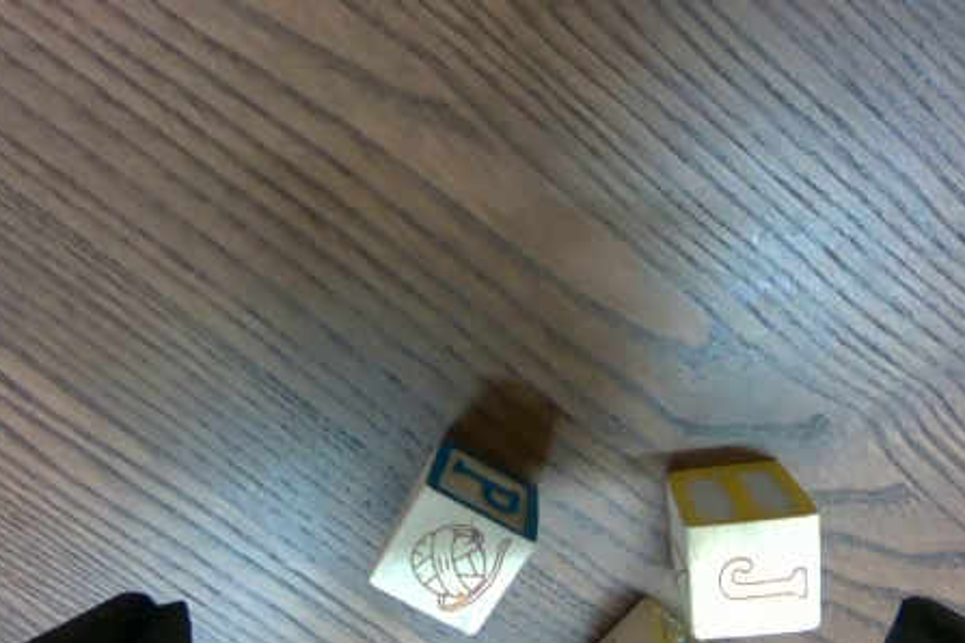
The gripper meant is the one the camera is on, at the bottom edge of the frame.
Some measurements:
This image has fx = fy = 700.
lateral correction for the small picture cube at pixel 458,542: Left
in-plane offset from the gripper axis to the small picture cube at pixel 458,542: Left 0.011 m / down 0.030 m
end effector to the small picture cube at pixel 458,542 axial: 0.059 m
